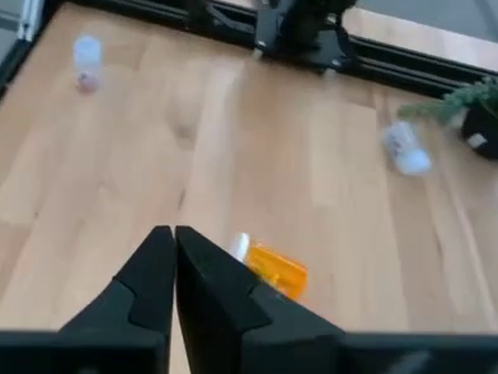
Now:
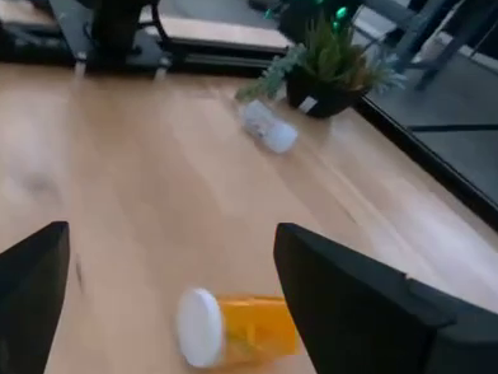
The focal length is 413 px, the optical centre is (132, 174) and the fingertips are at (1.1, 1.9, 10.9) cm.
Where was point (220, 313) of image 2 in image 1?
[249, 250]
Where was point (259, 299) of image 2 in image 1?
[286, 259]
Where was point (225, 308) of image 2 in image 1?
[252, 247]
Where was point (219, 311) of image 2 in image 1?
[246, 246]
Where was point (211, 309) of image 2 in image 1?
[243, 243]
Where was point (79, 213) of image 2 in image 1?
[202, 163]
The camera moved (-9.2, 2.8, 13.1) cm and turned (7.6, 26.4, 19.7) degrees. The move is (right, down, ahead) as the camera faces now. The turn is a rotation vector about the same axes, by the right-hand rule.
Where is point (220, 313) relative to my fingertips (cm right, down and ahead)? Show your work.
Match in image 1: (249, 250)
Lens distortion: small
Corrected for the turn = (249, 250) rotated by (-7.6, -26.4, -19.7) degrees = (87, 293)
Disparity in x = 87 - 220 = -133 px
Pixels from centre = 87 - 132 = -45 px
Depth = (focal length * move right - pixels from centre * move ahead) / disparity = (413 * (-9.2) - (-45) * 13.1) / (-133) = (-3799.6 - (-589.5)) / (-133) = -3210.1 / (-133) = 24.1 cm
Right of the camera = (x - centre x) * depth / focal length = (220 - 132) * 24.1 / 413 = 5.1 cm
Down from the camera = (y - centre y) * depth / focal length = (313 - 174) * 24.1 / 413 = 8.1 cm
From the fingertips = (right, down, depth) - fingertips = (5.1, 8.1, 24.1) - (1.1, 1.9, 10.9) = (4.0, 6.2, 13.2) cm
If I closed now, would that point be between the fingertips? no
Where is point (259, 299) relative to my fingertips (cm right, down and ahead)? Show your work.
Match in image 1: (286, 259)
Lens distortion: small
Corrected for the turn = (286, 259) rotated by (-7.6, -26.4, -19.7) degrees = (122, 286)
Disparity in x = 122 - 259 = -137 px
Pixels from centre = 122 - 132 = -10 px
Depth = (focal length * move right - pixels from centre * move ahead) / disparity = (413 * (-9.2) - (-10) * 13.1) / (-137) = (-3799.6 - (-131)) / (-137) = -3668.6 / (-137) = 26.8 cm
Right of the camera = (x - centre x) * depth / focal length = (259 - 132) * 26.8 / 413 = 8.2 cm
Down from the camera = (y - centre y) * depth / focal length = (299 - 174) * 26.8 / 413 = 8.1 cm
From the fingertips = (right, down, depth) - fingertips = (8.2, 8.1, 26.8) - (1.1, 1.9, 10.9) = (7.1, 6.2, 15.9) cm
If I closed now, would that point be between the fingertips? no
